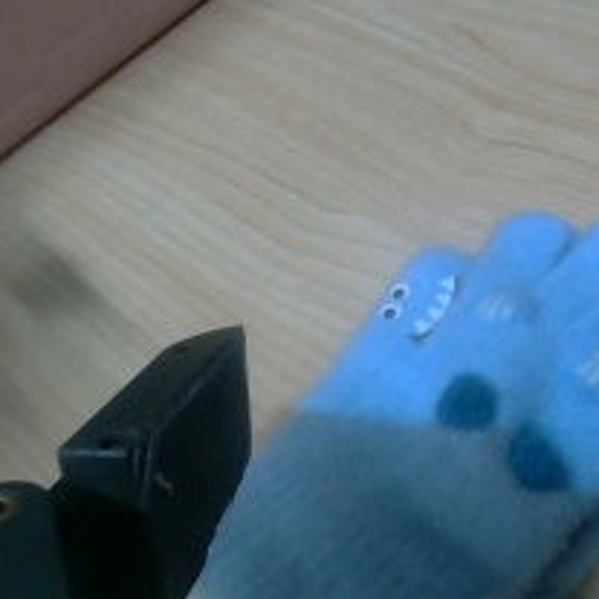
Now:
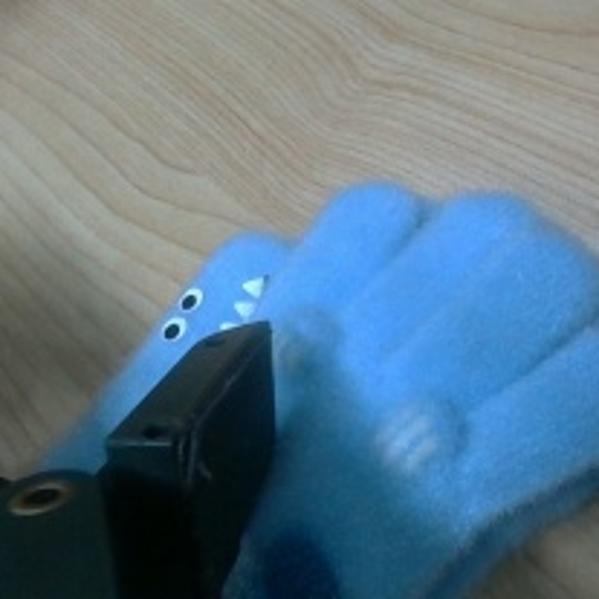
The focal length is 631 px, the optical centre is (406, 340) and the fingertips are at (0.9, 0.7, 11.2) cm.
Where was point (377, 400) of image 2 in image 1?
[574, 346]
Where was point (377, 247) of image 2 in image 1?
[545, 253]
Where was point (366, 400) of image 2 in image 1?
[564, 347]
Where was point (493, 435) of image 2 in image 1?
out of view
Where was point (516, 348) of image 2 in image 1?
out of view
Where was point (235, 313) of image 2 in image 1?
[437, 302]
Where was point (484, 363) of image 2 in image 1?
out of view
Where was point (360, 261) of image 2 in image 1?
[535, 263]
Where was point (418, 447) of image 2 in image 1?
out of view
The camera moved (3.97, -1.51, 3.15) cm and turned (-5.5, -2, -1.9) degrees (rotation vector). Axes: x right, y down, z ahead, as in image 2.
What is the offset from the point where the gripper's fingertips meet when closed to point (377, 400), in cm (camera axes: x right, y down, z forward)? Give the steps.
Same point in image 1: (574, 346)
Lens distortion: small
Corrected for the turn = (574, 346) rotated by (5.5, 2, 1.9) degrees = (599, 291)
Disparity in x = 599 − 377 = 222 px
Pixels from centre = 599 − 406 = 193 px
Depth = (focal length × move right − pixels from centre × move ahead) ÷ disparity = (631 × 3.97 − 193 × 3.15) ÷ 222 = (2505.07 − 607.95) ÷ 222 = 1897.12 ÷ 222 = 8.5 cm
Right of the camera = (x − centre x) × depth ÷ focal length = (377 − 406) × 8.5 ÷ 631 = -0.4 cm
Down from the camera = (y − centre y) × depth ÷ focal length = (400 − 340) × 8.5 ÷ 631 = 0.8 cm
Offset = (right, down, depth) − fingertips = (-0.4, 0.8, 8.5) − (0.9, 0.7, 11.2) = (-1.3, 0.1, -2.7) cm
Between the fingers? maybe
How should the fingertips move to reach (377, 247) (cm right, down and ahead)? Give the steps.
Same point in image 1: (545, 253)
Lens distortion: small
Corrected for the turn = (545, 253) rotated by (5.5, 2, 1.9) degrees = (575, 194)
Disparity in x = 575 − 377 = 198 px
Pixels from centre = 575 − 406 = 169 px
Depth = (focal length × move right − pixels from centre × move ahead) ÷ disparity = (631 × 3.97 − 169 × 3.15) ÷ 198 = (2505.07 − 532.35) ÷ 198 = 1972.72 ÷ 198 = 10.0 cm
Right of the camera = (x − centre x) × depth ÷ focal length = (377 − 406) × 10.0 ÷ 631 = -0.5 cm
Down from the camera = (y − centre y) × depth ÷ focal length = (247 − 340) × 10.0 ÷ 631 = -1.5 cm
Offset = (right, down, depth) − fingertips = (-0.5, -1.5, 10.0) − (0.9, 0.7, 11.2) = (-1.4, -2.2, -1.2) cm
Between the fingers? no
